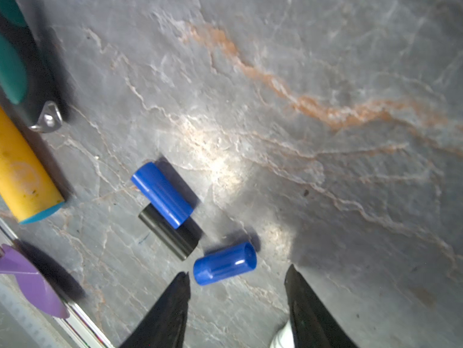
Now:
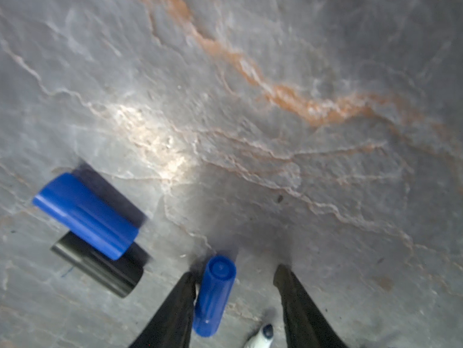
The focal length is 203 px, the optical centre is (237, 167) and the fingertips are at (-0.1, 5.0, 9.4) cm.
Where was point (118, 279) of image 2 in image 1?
[180, 243]
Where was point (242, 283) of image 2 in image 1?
[273, 271]
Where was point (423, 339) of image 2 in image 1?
out of view
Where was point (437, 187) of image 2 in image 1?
out of view
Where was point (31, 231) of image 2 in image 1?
[125, 205]
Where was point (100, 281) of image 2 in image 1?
[167, 244]
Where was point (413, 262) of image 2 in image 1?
[458, 277]
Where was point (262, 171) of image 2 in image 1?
[290, 167]
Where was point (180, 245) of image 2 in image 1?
[222, 227]
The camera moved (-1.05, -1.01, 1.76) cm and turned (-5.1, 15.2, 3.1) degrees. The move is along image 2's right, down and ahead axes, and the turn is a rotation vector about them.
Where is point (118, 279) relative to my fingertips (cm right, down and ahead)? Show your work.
In image 1: (180, 243)
Lens distortion: small
With the camera's turn undone = (180, 243) rotated by (5.1, -15.2, -3.1) degrees = (123, 235)
Parallax in y = 235 − 279 = -44 px
Pixels from centre = 235 − 167 = 68 px
Depth = (focal length × move down − pixels from centre × move ahead) / parallax = (203 × (-1.01) − 68 × 1.76) / (-44) = (-205.03 − 119.68) / (-44) = -324.71 / (-44) = 7.4 cm
Right of the camera ≈ -4.4 cm
Down from the camera ≈ 3.8 cm
From the fingertips = (right, down, depth) − fingertips = (-4.4, 3.8, 7.4) − (-0.1, 5.0, 9.4) = (-4.3, -1.2, -2.0) cm
If I closed now, would that point be between the fingertips? no
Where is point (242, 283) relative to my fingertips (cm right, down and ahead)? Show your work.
In image 1: (273, 271)
Lens distortion: small
With the camera's turn undone = (273, 271) rotated by (5.1, -15.2, -3.1) degrees = (223, 247)
Parallax in y = 247 − 283 = -36 px
Pixels from centre = 247 − 167 = 80 px
Depth = (focal length × move down − pixels from centre × move ahead) / parallax = (203 × (-1.01) − 80 × 1.76) / (-36) = (-205.03 − 140.8) / (-36) = -345.83 / (-36) = 9.6 cm
Right of the camera ≈ 0.2 cm
Down from the camera ≈ 5.2 cm
From the fingertips = (right, down, depth) − fingertips = (0.2, 5.2, 9.6) − (-0.1, 5.0, 9.4) = (0.3, 0.2, 0.2) cm
If I closed now, would that point be between the fingertips? yes
